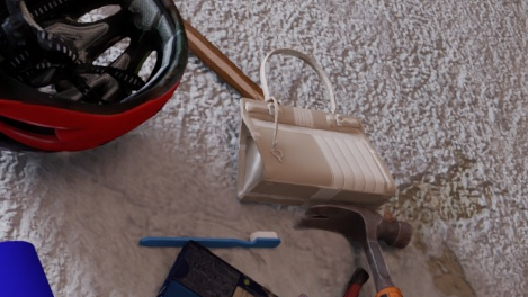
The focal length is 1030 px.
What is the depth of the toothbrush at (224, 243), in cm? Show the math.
Edge pixels: (138, 243), (280, 238)
Real size across the view ≈ 14.9 cm
Apparent size = √((280 − 138)² + (243 − 238)²) = 142 px
Distance from the camera = focal length × real size ÷ apparent size = 1030 × 14.9 ÷ 142 = 108.1 cm
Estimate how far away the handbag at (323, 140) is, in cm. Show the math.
Edge pixels: (294, 49), (294, 205)
Real size across the view ≈ 18.1 cm
Apparent size = 205 − 49 = 156 px
Distance from the camera = focal length × real size ÷ apparent size = 1030 × 18.1 ÷ 156 = 119.5 cm
